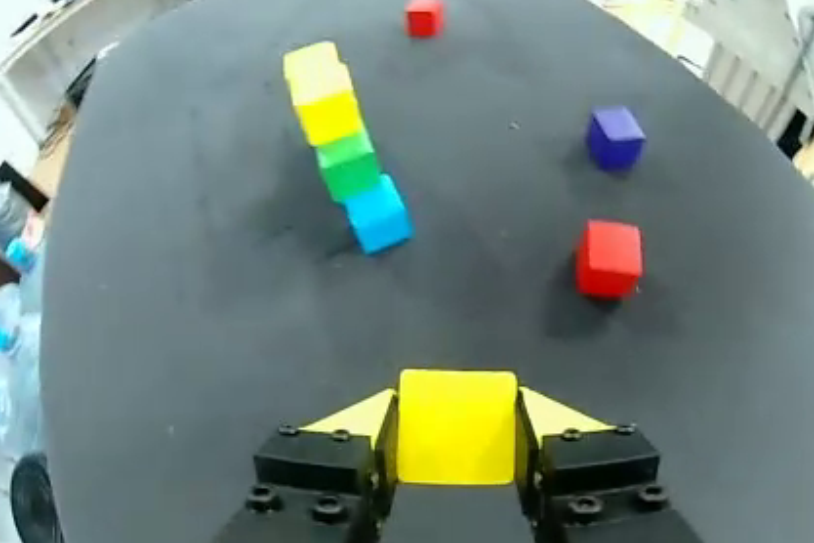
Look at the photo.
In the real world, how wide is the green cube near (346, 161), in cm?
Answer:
To grasp the green cube near (346, 161), the gripper must open about 3 cm.
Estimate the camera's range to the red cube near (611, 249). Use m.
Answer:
The z-distance from the camera to the red cube near (611, 249) is 0.21 m.
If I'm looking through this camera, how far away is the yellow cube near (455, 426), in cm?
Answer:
The distance from the camera to the yellow cube near (455, 426) is 11 cm.
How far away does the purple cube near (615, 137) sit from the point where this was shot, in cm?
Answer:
The camera sees the purple cube near (615, 137) at a depth of 25 cm.
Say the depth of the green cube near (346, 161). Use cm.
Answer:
From where the picture was taken, the green cube near (346, 161) is about 21 cm away.
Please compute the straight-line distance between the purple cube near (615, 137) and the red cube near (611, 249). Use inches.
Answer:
The distance from the purple cube near (615, 137) to the red cube near (611, 249) is 3 in.
